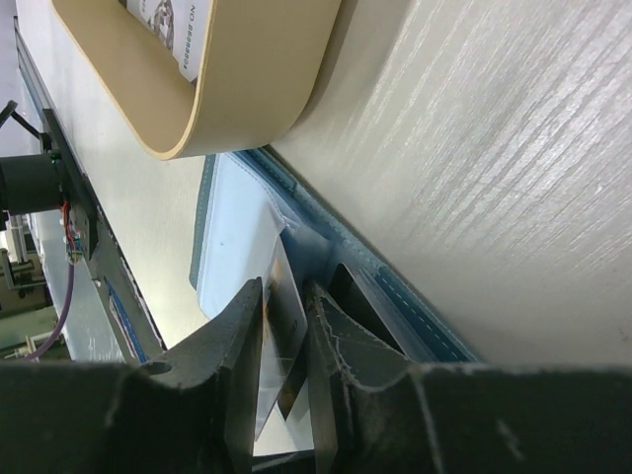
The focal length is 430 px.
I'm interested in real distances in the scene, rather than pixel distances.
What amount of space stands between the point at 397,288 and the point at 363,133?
0.045 meters

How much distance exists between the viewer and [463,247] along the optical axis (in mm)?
106

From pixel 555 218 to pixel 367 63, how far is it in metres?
0.062

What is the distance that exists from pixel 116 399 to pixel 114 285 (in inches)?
15.98

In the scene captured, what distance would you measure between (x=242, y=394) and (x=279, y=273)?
5.7 centimetres

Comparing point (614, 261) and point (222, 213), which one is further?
point (222, 213)

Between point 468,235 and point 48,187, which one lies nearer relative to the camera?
point 468,235

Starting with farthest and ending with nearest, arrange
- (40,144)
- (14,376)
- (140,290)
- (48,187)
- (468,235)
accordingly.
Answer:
(40,144), (48,187), (140,290), (468,235), (14,376)

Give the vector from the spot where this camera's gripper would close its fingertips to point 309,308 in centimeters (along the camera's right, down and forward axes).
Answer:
(1.0, 0.3, -2.9)

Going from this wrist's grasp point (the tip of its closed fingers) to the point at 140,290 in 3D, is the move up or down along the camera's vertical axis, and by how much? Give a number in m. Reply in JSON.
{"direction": "down", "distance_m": 0.027}

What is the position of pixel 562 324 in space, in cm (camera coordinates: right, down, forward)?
(5.1, 1.8, 9.2)

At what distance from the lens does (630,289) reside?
8.1cm

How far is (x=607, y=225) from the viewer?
8.2 cm

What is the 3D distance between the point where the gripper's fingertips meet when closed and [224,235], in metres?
0.046

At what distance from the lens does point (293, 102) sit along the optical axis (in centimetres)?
12.7

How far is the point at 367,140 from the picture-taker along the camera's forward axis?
122mm

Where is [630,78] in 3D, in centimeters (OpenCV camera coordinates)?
(5.3, -2.7, 7.5)

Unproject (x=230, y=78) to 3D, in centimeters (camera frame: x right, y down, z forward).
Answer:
(-2.1, -4.0, 10.5)

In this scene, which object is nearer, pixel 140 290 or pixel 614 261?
pixel 614 261

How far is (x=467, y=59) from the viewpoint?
0.096 m

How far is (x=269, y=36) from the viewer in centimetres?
10.4

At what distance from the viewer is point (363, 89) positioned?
0.120 metres

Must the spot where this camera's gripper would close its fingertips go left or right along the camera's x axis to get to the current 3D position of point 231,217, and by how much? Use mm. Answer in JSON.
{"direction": "left", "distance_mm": 23}

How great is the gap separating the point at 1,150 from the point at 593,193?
83.8 centimetres

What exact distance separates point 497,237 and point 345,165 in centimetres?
5.0

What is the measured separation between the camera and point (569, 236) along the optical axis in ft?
0.287

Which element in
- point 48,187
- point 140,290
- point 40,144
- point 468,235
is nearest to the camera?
point 468,235
